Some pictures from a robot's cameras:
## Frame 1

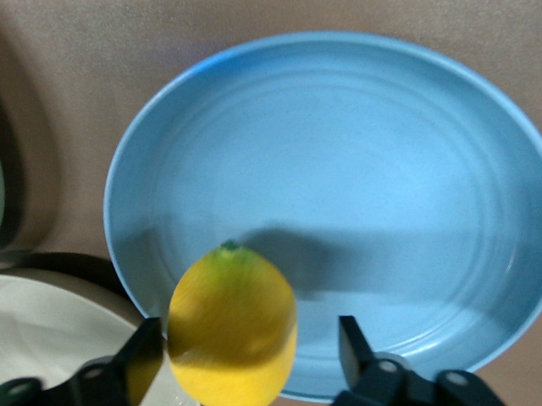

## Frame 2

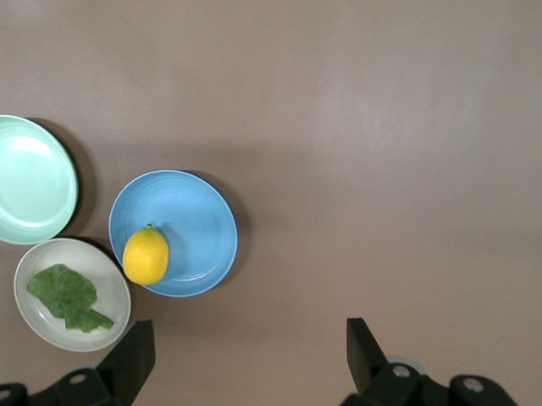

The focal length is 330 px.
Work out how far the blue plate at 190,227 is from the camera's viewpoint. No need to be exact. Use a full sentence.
The image puts the blue plate at 190,227 at a depth of 0.51 m.
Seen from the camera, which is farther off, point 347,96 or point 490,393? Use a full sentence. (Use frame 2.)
Of the pair point 347,96 and point 490,393, the one farther out is point 347,96.
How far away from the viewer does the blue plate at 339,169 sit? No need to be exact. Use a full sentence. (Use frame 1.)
In camera coordinates, the blue plate at 339,169 has a depth of 0.15 m.
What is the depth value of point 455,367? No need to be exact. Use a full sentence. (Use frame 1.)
Seen from the camera, point 455,367 lies at a depth of 0.17 m.
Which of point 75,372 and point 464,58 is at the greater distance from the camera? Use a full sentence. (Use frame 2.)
Ranking point 75,372 and point 464,58 by depth, the farther comes out as point 464,58.
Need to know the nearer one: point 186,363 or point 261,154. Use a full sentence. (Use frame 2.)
Of point 186,363 and point 261,154, the camera is closer to point 261,154.
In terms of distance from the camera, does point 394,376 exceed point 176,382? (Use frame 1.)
No
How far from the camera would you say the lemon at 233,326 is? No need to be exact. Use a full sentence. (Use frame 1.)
Judging by eye, the lemon at 233,326 is 0.14 m from the camera.
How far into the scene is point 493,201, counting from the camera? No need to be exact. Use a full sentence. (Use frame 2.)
The depth at point 493,201 is 0.46 m.
